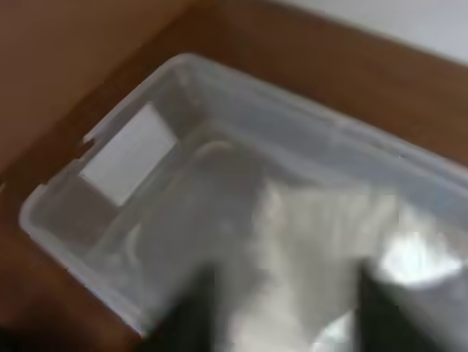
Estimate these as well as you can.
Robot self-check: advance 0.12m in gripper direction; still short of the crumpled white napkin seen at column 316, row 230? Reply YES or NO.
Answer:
YES
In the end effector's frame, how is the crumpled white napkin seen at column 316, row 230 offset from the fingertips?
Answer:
right by 0.025m; down by 0.150m; forward by 0.205m
